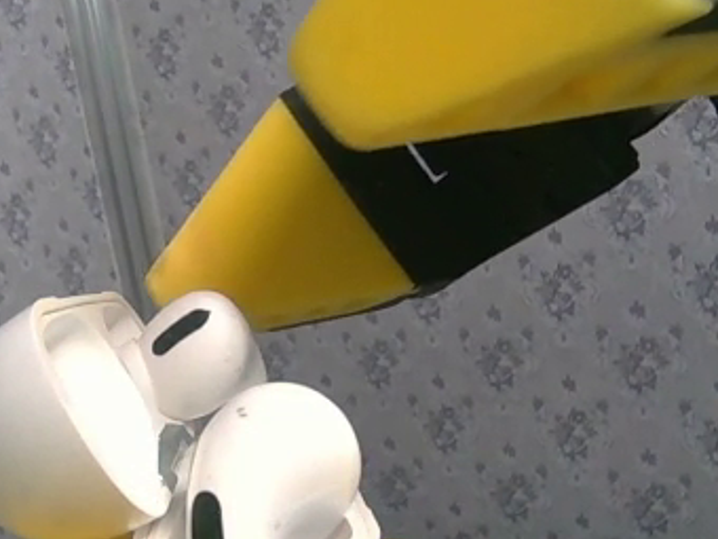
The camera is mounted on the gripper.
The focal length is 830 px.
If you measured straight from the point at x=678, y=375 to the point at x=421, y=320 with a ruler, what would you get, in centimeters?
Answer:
Somewhere around 22.1 cm.
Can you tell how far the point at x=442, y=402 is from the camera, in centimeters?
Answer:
The point at x=442, y=402 sits about 81.3 cm away.
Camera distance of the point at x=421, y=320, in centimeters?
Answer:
80.1 cm.
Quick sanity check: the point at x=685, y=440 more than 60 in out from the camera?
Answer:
No
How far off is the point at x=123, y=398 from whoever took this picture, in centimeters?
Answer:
That's 7.9 cm.
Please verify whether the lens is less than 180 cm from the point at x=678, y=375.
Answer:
Yes
